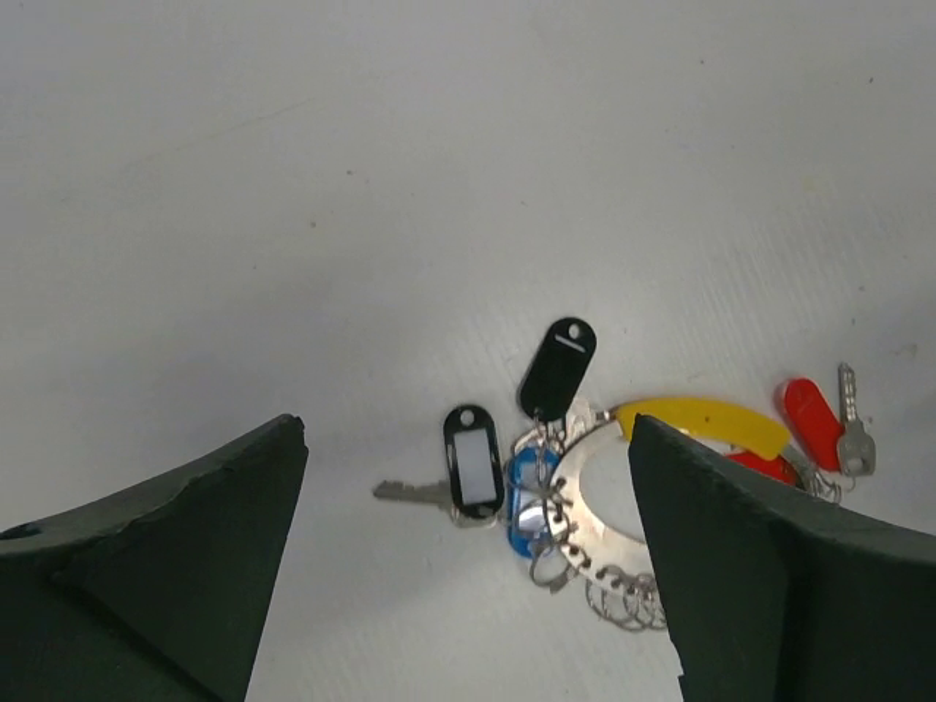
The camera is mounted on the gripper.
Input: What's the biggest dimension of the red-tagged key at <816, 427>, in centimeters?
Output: ~4.5 cm
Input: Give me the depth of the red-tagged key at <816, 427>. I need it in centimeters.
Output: ~26.3 cm
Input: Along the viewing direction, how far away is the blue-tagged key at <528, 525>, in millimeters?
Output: ~246 mm
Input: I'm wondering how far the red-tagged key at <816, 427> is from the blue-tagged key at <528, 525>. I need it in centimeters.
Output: ~14.2 cm
